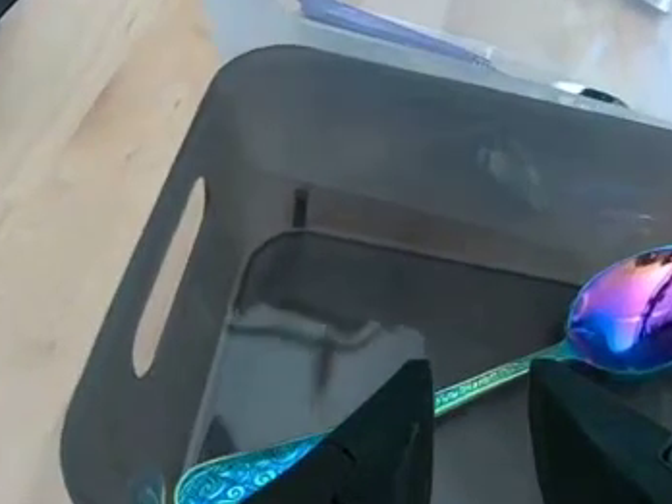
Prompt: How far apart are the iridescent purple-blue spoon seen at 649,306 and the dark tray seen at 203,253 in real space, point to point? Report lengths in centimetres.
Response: 14.7 centimetres

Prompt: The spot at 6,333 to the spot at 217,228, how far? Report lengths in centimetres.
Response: 7.9 centimetres

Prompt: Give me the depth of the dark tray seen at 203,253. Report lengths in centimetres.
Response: 19.4 centimetres

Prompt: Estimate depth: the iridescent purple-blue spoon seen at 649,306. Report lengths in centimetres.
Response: 20.1 centimetres

